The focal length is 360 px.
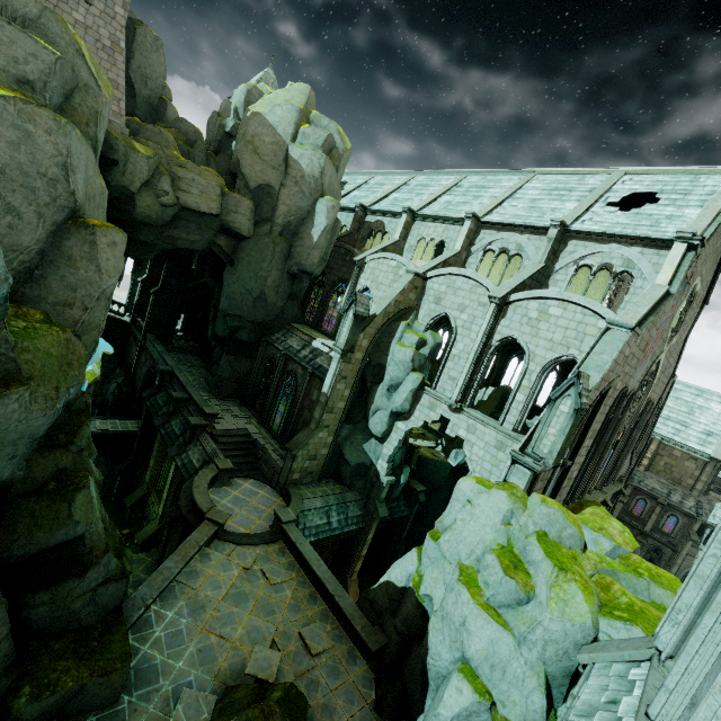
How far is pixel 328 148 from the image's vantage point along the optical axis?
1026 inches

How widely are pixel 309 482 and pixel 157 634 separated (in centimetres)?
1169

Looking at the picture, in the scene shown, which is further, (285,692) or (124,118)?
(124,118)

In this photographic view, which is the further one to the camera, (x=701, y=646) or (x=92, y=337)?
(x=92, y=337)

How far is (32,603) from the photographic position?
966 centimetres

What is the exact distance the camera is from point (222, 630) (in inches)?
510

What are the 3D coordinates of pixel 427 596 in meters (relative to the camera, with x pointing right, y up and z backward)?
(2.53, -8.91, -13.61)

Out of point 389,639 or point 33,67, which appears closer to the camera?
point 33,67

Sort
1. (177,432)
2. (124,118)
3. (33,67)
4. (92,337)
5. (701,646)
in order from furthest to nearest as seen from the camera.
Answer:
(177,432) → (124,118) → (92,337) → (33,67) → (701,646)

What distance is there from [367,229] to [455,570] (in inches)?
1103

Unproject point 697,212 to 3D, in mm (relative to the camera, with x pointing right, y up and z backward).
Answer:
(17227, 7564, -18406)

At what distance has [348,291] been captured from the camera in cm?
2766

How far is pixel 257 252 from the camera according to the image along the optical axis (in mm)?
25312

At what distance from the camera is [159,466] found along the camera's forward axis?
26.5m

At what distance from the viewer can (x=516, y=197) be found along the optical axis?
1013 inches

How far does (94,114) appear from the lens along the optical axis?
481 inches

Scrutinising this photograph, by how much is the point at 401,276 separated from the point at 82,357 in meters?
18.8

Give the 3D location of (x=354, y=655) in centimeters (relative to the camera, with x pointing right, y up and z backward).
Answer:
(-24, -1137, -1391)

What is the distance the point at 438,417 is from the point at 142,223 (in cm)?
2058

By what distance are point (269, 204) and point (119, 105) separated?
941 cm

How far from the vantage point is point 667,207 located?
63.8 ft

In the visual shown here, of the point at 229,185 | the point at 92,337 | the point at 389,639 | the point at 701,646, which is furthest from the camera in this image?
the point at 229,185

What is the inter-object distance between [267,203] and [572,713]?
28254 mm
